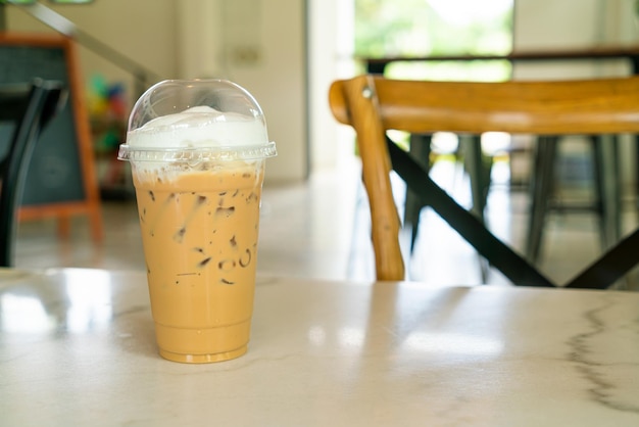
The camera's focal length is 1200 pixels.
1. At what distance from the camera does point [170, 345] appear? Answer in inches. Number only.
30.7
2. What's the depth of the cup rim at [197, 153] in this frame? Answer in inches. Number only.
30.2
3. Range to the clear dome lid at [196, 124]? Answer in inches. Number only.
30.3
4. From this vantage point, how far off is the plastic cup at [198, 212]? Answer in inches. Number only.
30.3
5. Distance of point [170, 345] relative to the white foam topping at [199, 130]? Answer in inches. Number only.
5.5
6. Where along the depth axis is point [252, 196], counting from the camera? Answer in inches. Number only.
31.2
